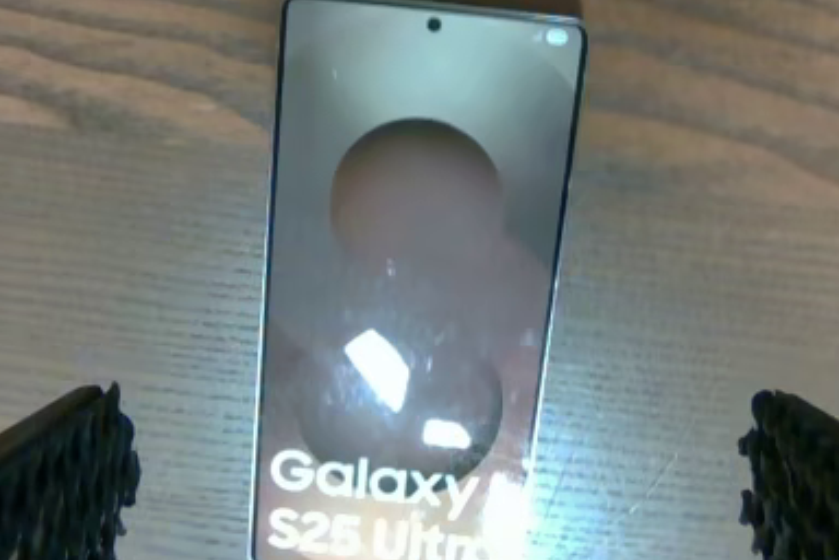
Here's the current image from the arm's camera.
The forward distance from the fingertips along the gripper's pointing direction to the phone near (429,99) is 101 millimetres.
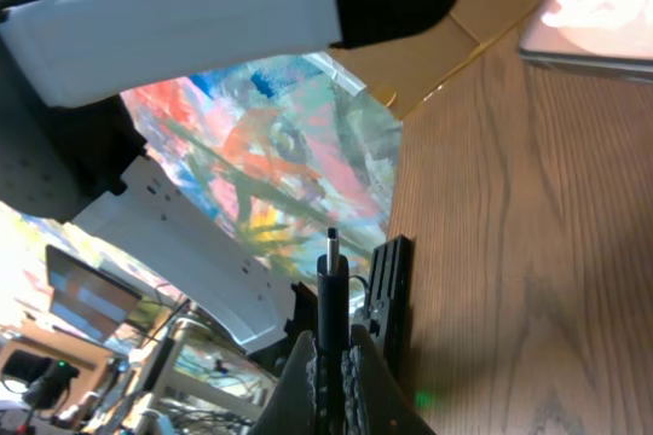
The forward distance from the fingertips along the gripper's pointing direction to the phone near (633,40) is 14 millimetres.
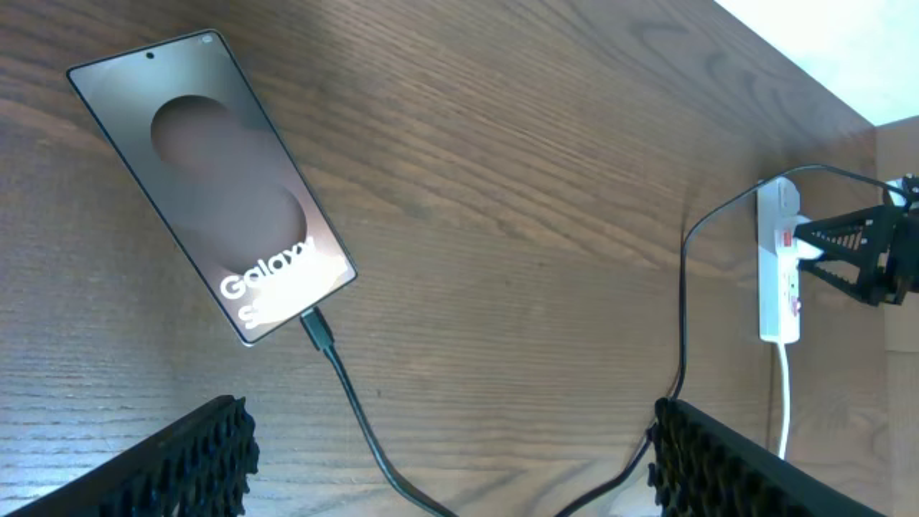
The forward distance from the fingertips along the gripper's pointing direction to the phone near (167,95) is 185 millimetres.
